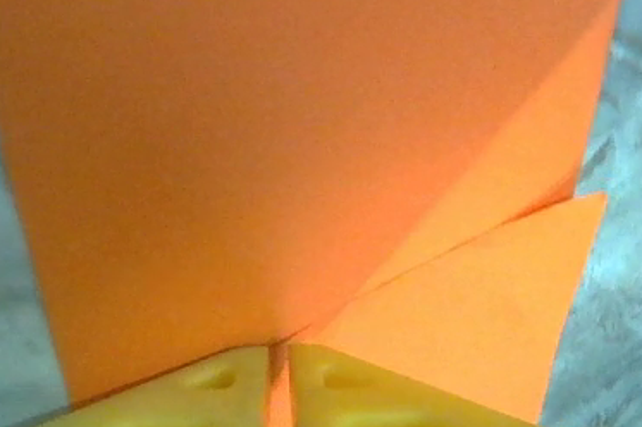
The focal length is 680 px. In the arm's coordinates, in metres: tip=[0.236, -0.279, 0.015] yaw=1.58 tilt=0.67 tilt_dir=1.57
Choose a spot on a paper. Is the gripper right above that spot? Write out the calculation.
Paper: at (291, 23)
Spot straight below the gripper: (267, 373)
Offset right in the picture ≈ 0.002 m
Offset up in the picture ≈ 0.050 m
Picture right, in the arm's axes = (cos(yaw), sin(yaw)) = (cos(1.58), sin(1.58)) = (-0.009, 1.000)
Picture up, in the arm's axes = (-sin(yaw), cos(yaw)) = (-1.000, -0.009)
Move = offset right × picture right + offset up × picture up = 0.002 × (-0.009, 1.000) + 0.050 × (-1.000, -0.009) = (-0.050, 0.002) m
Target = tip + move = (0.236, -0.279) + (-0.050, 0.002) = (0.186, -0.277) m
Distance to move = √((-0.050)² + 0.002²) = 0.050 m
Lined up (within 0.02 m)? 0.050 ≥ 0.02, so no
